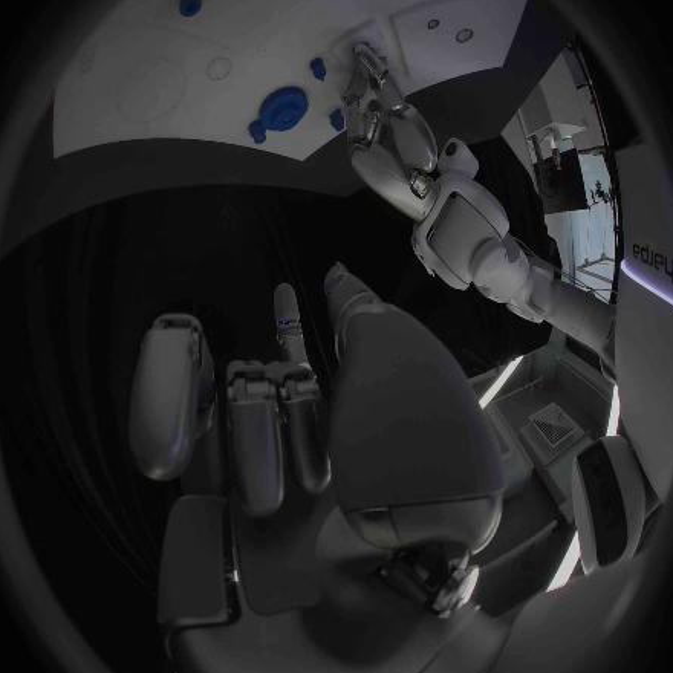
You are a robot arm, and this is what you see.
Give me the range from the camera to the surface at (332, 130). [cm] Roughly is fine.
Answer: 29 cm
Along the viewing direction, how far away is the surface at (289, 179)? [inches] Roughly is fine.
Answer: 18 in
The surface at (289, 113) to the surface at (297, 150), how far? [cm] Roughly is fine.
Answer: 14 cm
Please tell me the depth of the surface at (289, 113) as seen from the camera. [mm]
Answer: 191 mm
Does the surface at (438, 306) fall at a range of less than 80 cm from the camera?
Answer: No
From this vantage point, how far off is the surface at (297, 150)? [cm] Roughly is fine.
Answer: 32 cm
